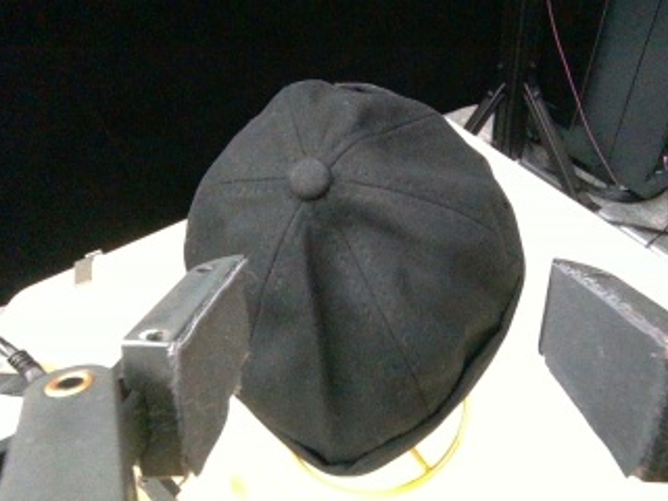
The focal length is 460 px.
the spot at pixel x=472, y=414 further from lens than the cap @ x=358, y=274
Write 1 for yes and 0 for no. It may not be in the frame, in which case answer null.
1
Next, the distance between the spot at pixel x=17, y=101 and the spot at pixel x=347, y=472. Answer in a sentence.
The distance of the spot at pixel x=17, y=101 from the spot at pixel x=347, y=472 is about 107 centimetres.
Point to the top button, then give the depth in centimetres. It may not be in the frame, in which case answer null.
x=312, y=176, 17 centimetres
